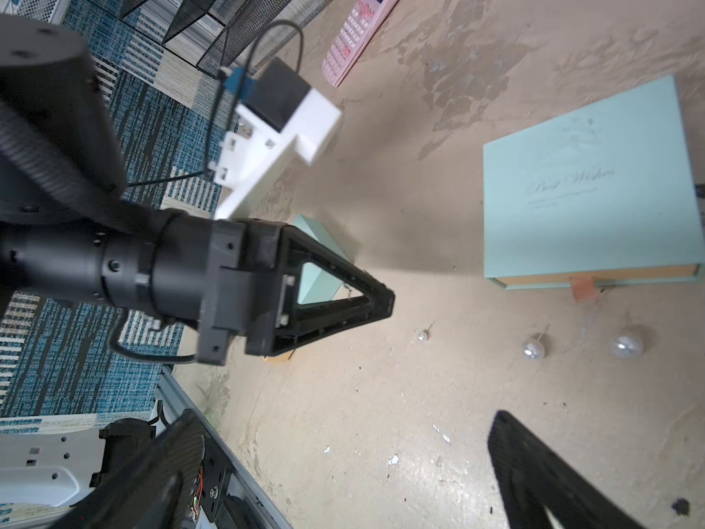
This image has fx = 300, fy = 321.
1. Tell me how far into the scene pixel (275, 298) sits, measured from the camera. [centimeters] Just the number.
16.0
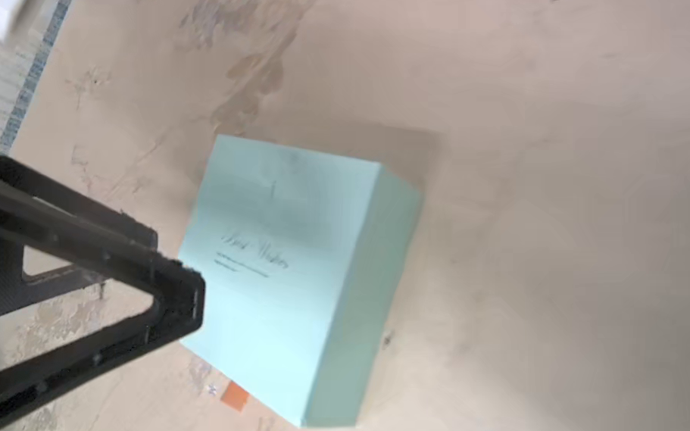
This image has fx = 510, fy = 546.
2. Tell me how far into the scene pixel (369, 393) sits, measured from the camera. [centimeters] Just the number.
21.3
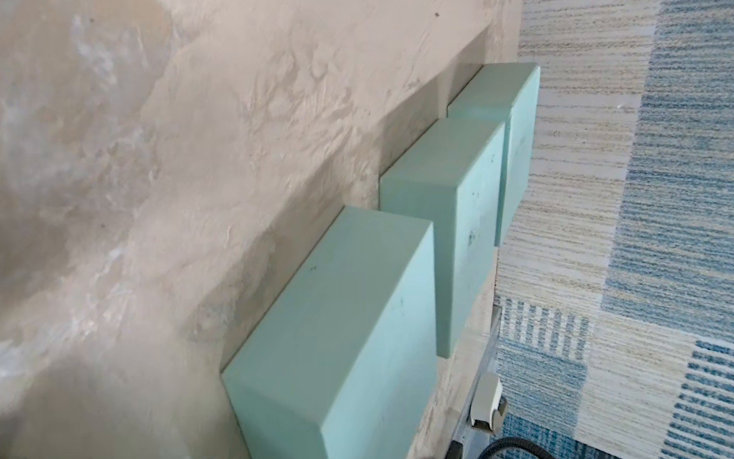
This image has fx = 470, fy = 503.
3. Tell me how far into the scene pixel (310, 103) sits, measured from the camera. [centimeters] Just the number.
16.1
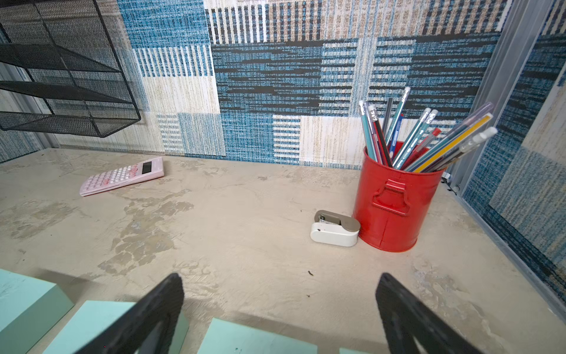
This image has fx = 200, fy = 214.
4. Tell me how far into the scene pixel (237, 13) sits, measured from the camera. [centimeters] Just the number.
42.1
